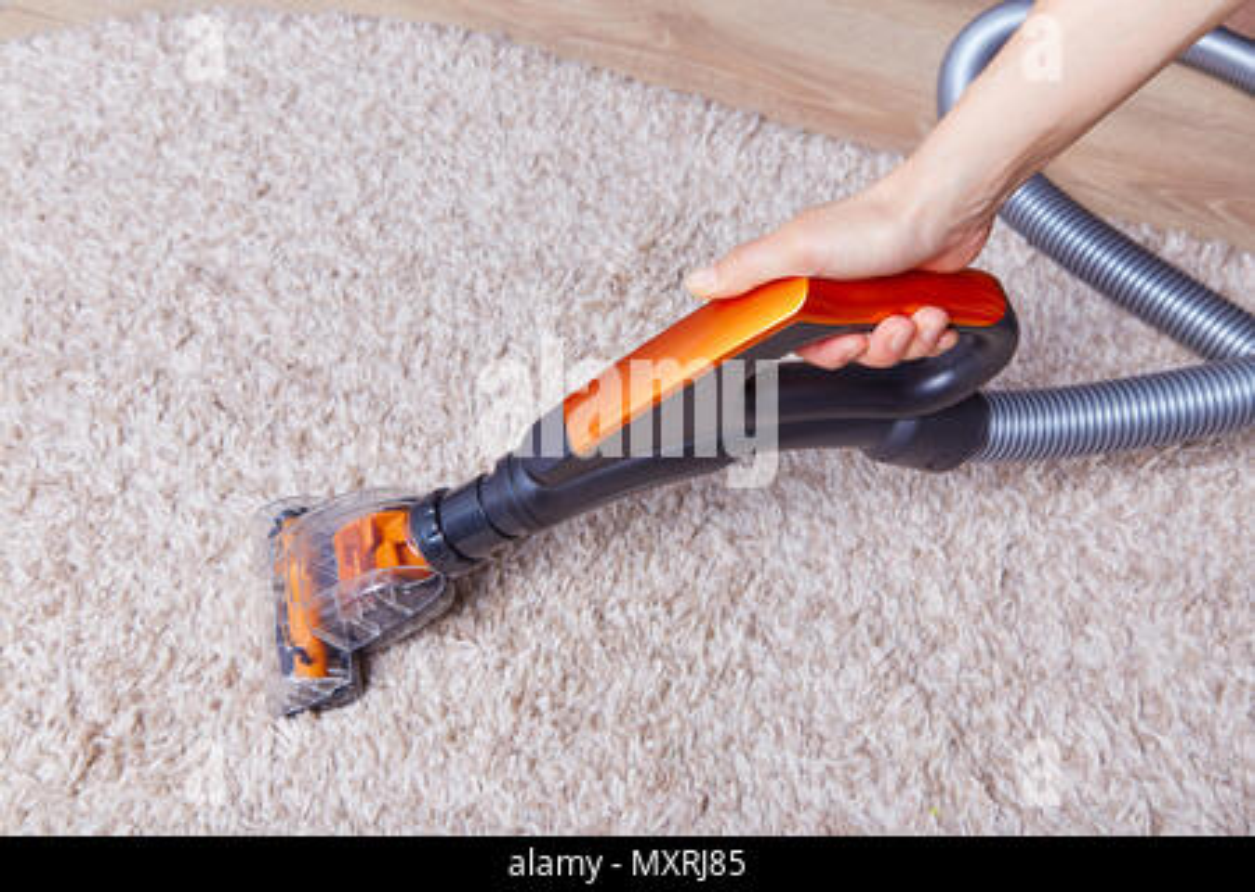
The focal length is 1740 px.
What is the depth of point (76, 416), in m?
1.07
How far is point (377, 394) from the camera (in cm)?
108.7
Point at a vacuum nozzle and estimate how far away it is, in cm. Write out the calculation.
Pixel: (344, 592)
Edges: (299, 712), (377, 491)
Apparent size = √((377 − 299)² + (712 − 491)²) = 234 px
Actual size ≈ 12.8 cm
Distance from the camera = focal length × actual size / apparent size = 1740 × 12.8 / 234 = 95.2 cm
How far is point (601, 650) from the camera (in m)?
1.00
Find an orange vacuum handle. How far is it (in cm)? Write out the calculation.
Pixel: (765, 338)
Edges: (564, 405), (988, 277)
Apparent size = √((988 − 564)² + (405 − 277)²) = 443 px
Actual size ≈ 21.0 cm
Distance from the camera = focal length × actual size / apparent size = 1740 × 21.0 / 443 = 82.5 cm
